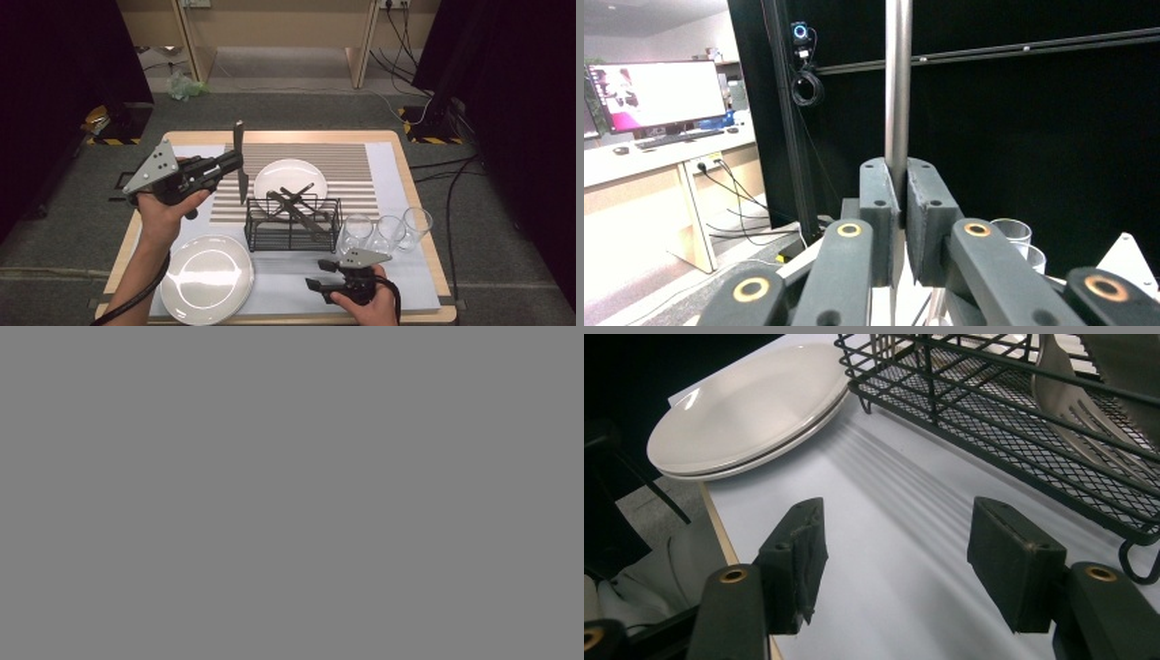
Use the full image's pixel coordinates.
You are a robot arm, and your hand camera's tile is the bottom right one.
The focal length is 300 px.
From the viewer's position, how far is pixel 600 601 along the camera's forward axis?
0.25m

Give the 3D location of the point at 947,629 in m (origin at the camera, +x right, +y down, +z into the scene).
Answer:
(0.032, 0.056, 0.124)

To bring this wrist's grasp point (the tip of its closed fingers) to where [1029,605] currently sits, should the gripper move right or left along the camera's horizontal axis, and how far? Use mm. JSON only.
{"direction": "right", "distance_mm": 28}

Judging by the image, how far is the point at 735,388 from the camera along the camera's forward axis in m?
0.33

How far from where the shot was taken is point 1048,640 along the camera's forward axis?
4.24 inches

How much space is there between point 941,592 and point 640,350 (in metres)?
1.18

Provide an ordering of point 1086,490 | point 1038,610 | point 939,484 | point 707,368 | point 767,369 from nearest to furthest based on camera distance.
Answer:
1. point 1038,610
2. point 1086,490
3. point 939,484
4. point 767,369
5. point 707,368

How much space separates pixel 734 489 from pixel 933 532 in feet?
0.52

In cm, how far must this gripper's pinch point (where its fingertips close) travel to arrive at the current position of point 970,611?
5.6

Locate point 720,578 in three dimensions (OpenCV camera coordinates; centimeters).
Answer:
(-3.4, 1.8, 6.6)

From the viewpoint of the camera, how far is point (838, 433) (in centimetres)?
23.9

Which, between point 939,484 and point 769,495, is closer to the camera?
point 939,484

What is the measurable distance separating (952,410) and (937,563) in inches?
4.72

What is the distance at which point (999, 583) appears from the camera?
0.08m

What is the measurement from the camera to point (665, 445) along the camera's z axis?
261mm

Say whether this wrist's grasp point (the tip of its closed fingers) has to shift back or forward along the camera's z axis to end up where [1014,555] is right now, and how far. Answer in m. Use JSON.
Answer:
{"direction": "back", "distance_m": 0.042}

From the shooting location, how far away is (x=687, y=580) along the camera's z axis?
266 millimetres

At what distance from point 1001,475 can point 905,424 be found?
85mm

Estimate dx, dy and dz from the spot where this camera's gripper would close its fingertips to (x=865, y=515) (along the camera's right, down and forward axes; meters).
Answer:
(-0.012, 0.004, 0.064)

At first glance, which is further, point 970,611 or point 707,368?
point 707,368

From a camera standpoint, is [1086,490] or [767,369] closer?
[1086,490]

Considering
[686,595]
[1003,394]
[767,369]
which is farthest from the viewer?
[767,369]

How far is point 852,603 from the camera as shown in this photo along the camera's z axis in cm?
14.3

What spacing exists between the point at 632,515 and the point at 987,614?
168.3 cm

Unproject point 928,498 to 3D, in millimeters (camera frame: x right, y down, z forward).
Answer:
(33, 0, 172)

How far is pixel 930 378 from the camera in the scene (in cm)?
14.3

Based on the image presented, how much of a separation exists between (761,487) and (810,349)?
18.0 cm
